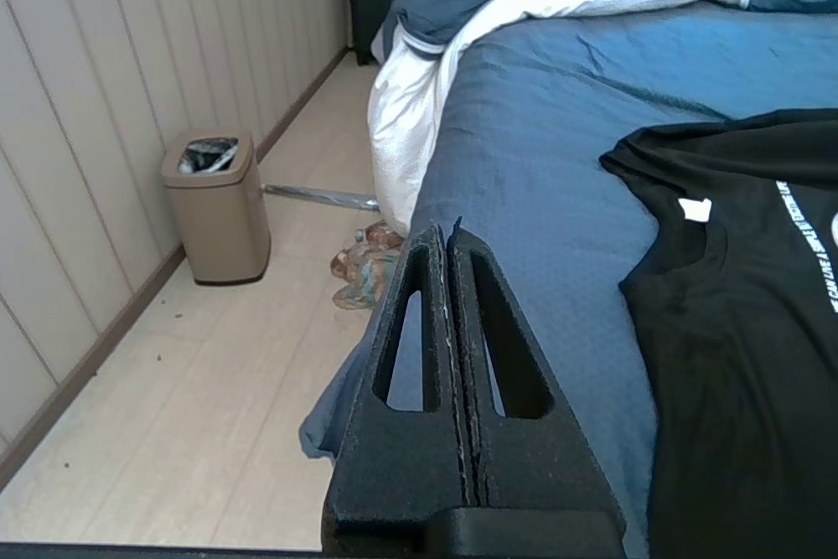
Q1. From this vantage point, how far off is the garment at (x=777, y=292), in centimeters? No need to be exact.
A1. about 40 centimeters

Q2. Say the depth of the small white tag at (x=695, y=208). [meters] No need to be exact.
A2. about 0.48 meters

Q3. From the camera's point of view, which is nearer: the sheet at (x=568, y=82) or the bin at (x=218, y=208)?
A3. the sheet

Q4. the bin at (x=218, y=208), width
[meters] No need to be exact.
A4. about 0.21 meters

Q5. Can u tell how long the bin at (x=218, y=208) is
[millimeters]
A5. about 389 millimeters

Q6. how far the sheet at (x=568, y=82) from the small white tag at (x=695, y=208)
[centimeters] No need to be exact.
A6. about 33 centimeters

